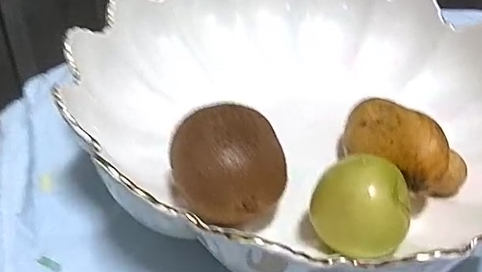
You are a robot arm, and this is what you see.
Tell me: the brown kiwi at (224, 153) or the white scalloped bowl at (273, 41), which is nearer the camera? brown kiwi
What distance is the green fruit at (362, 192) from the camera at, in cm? 19.9
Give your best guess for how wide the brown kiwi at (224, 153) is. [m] 0.052
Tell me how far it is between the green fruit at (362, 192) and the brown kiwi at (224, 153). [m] 0.063
